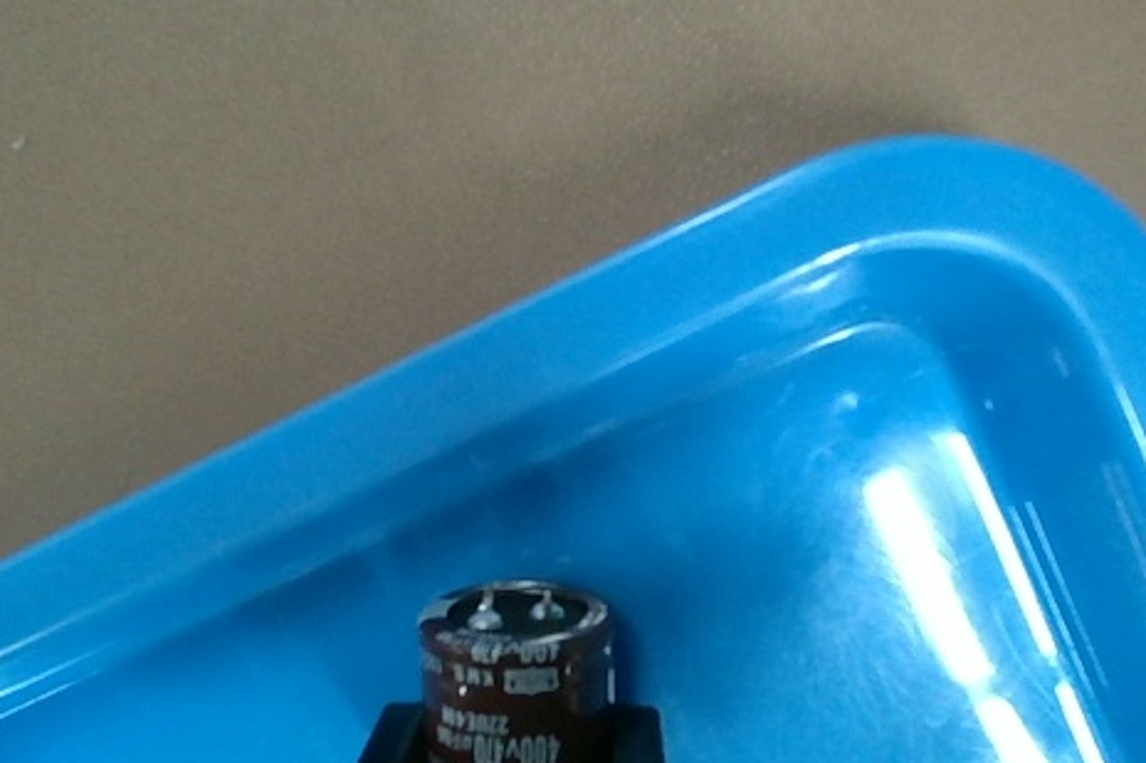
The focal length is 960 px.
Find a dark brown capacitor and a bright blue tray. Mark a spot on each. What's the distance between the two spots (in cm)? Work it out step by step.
Dark brown capacitor: pixel (514, 751), depth ≈ 13.8 cm
Bright blue tray: pixel (944, 225), depth ≈ 11.6 cm
Offset across the image ≈ 8.9 cm
Depth offset = 13.8 - 11.6 = 2.2 cm
Total distance = √(offset across the image² + depth offset²) = √(8.9² + 2.2²) = 9.2 cm
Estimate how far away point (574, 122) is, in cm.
15.0
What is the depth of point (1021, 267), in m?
0.117
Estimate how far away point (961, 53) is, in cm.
14.2
